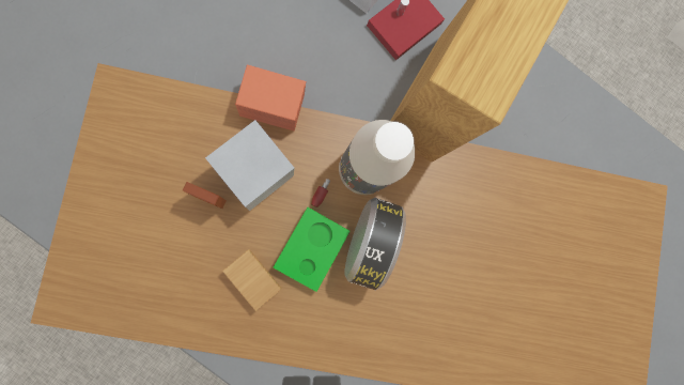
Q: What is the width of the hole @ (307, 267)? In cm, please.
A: 1.6 cm.
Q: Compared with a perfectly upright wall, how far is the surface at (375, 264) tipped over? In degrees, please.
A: 62°.
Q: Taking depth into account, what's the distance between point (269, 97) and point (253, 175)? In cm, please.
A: 8.0 cm.
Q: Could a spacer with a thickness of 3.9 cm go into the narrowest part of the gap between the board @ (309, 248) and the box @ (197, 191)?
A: Yes.
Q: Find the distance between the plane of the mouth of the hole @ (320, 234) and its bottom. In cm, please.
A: 0.7 cm.
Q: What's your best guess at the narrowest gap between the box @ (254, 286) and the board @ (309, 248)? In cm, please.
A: 0.7 cm.
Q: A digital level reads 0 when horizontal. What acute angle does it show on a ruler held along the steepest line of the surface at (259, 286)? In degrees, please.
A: 0°.
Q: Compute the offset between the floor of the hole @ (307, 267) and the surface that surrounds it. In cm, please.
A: 0.7 cm.
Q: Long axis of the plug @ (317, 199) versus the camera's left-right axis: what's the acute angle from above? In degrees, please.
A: 62°.
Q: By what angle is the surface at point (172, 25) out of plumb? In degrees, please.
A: 90°.
